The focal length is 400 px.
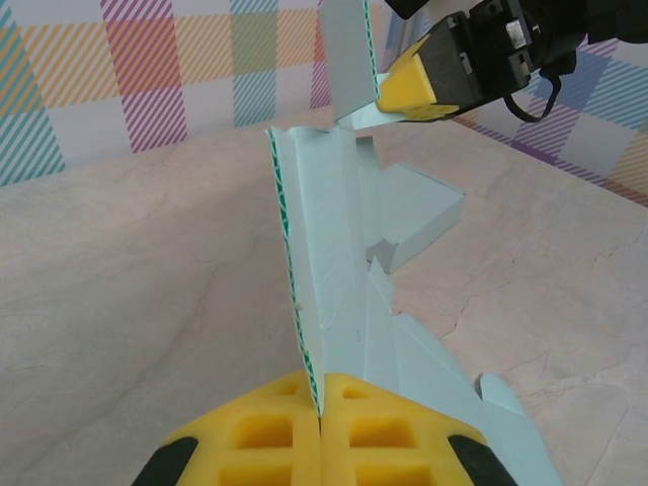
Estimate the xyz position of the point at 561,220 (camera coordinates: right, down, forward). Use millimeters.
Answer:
(337, -33, 546)

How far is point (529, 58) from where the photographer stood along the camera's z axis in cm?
26.7

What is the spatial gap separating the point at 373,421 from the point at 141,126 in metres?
0.586

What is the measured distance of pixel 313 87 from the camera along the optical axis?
74.8 centimetres

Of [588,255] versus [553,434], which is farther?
[588,255]

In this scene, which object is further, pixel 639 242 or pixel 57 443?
pixel 639 242

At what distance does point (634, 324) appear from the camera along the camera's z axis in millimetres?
406

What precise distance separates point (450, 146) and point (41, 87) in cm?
59.9

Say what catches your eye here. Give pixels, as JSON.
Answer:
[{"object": "panel", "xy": [324, 253]}]

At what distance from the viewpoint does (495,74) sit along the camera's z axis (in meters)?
0.275

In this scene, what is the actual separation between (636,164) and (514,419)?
57.9cm

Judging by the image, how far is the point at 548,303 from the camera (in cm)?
41.8

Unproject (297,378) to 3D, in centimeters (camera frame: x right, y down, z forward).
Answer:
(-0.5, 2.9, 8.5)

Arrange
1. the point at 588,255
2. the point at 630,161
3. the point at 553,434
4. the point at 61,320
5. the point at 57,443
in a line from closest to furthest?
1. the point at 57,443
2. the point at 553,434
3. the point at 61,320
4. the point at 588,255
5. the point at 630,161

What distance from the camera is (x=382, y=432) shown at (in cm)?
7.2

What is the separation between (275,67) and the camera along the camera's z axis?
667 mm

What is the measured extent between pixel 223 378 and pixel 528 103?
737 millimetres

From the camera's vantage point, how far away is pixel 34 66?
1.438 feet
